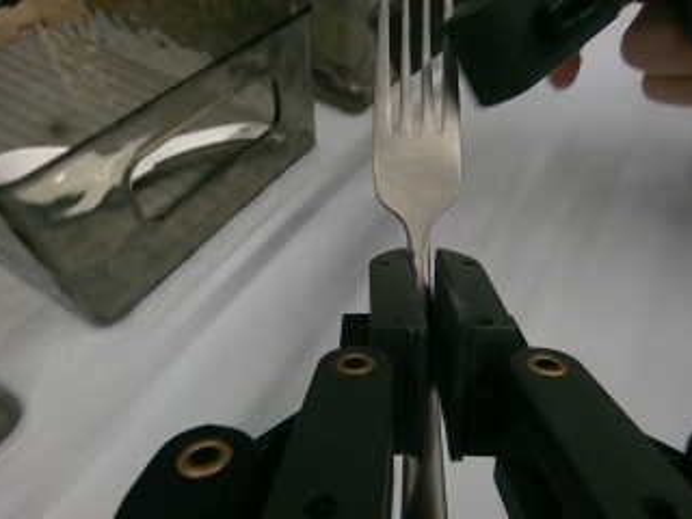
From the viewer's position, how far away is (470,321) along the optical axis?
0.075 m

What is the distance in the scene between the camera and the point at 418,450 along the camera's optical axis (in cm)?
7.9

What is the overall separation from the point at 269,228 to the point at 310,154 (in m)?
0.057

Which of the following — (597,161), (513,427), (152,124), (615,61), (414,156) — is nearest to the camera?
(513,427)

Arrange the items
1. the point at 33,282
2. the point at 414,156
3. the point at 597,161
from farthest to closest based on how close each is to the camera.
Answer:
1. the point at 597,161
2. the point at 33,282
3. the point at 414,156

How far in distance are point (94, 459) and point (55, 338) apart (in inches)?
2.18

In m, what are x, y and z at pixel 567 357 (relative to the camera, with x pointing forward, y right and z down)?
(0.069, 0.034, 0.015)

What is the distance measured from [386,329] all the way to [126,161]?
0.128m

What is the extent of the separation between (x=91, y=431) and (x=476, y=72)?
171 mm

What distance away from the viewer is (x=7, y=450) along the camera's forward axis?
16.8 cm

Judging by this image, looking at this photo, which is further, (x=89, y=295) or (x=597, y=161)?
(x=597, y=161)

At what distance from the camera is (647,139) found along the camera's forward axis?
27.5 centimetres

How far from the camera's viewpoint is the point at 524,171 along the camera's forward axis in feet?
0.842

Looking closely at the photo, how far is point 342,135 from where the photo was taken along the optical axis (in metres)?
0.276

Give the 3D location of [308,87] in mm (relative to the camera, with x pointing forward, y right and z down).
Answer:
(239, -19, -87)

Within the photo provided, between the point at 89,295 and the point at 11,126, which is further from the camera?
the point at 11,126

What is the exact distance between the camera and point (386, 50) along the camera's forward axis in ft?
0.441

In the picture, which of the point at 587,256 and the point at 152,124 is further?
the point at 587,256

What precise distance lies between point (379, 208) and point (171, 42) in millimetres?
167

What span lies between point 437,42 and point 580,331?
132 millimetres

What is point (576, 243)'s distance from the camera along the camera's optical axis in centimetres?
22.5

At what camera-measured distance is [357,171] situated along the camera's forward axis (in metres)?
0.256

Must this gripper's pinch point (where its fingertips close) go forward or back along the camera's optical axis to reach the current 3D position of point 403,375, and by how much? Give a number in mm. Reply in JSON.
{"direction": "back", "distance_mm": 36}

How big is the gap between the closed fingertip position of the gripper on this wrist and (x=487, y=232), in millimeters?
129

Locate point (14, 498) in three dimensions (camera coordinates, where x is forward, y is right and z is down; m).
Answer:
(0.159, -0.106, 0.077)

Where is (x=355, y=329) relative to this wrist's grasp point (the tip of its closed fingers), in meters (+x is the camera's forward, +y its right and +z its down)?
(-0.027, -0.016, 0.005)

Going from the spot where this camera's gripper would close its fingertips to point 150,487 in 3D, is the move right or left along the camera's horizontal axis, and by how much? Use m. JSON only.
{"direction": "left", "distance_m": 0.039}
